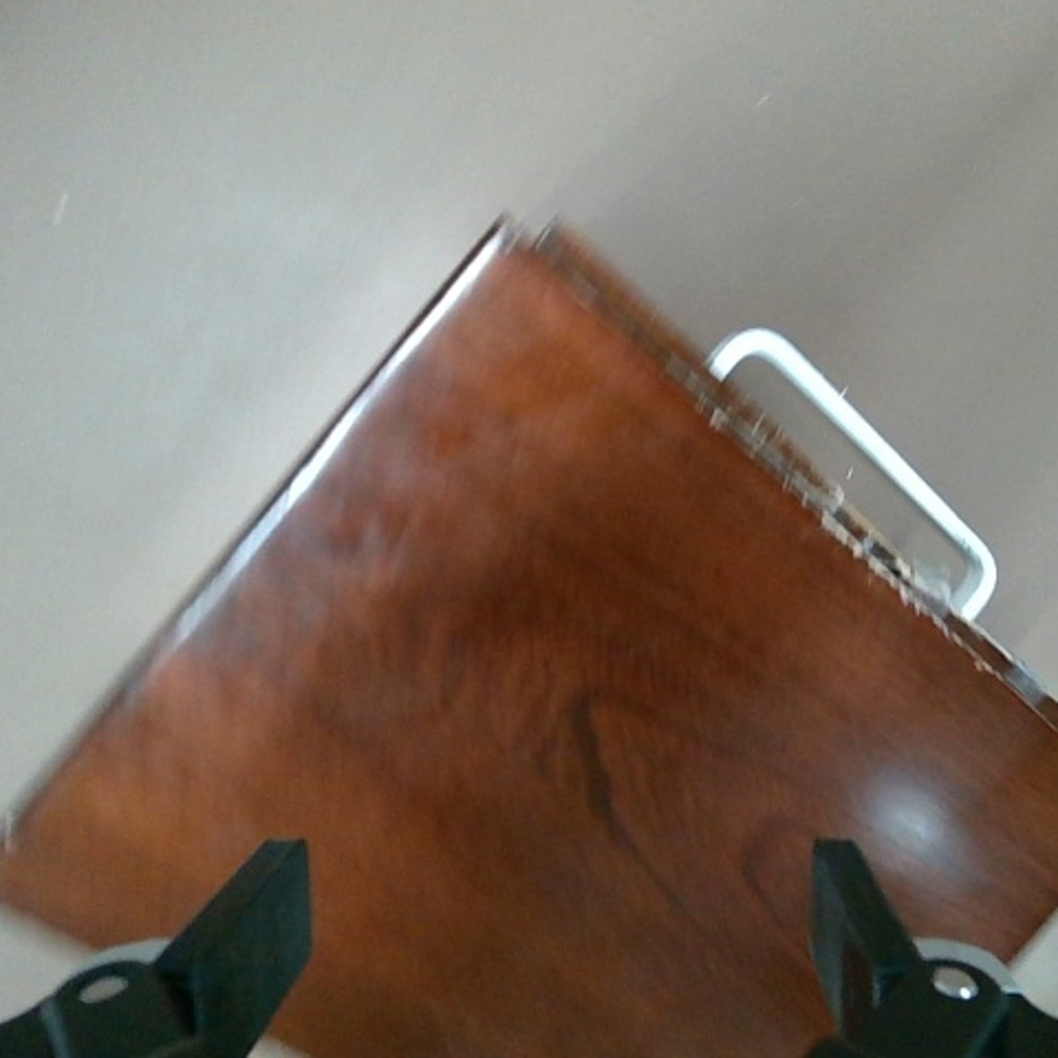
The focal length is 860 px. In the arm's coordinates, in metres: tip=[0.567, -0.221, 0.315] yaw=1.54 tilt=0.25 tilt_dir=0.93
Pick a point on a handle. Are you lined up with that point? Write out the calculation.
Handle: pixel (757, 342)
Going straight down, the gripper lands at: (507, 651)
Error right in the picture ≈ 0.165 m
Error up in the picture ≈ 0.093 m
Picture right, in the arm's axes = (cos(yaw), sin(yaw)) = (cos(1.54), sin(1.54)) = (0.031, 1.000)
Picture up, in the arm's axes = (-sin(yaw), cos(yaw)) = (-1.000, 0.031)
Move = error right × picture right + error up × picture up = 0.165 × (0.031, 1.000) + 0.093 × (-1.000, 0.031) = (-0.088, 0.168) m
New position = tip + move = (0.567, -0.221) + (-0.088, 0.168) = (0.479, -0.053) m
Length of the move = √((-0.088)² + 0.168²) = 0.190 m
Lined up (within 0.02 m)? 0.190 ≥ 0.02, so no
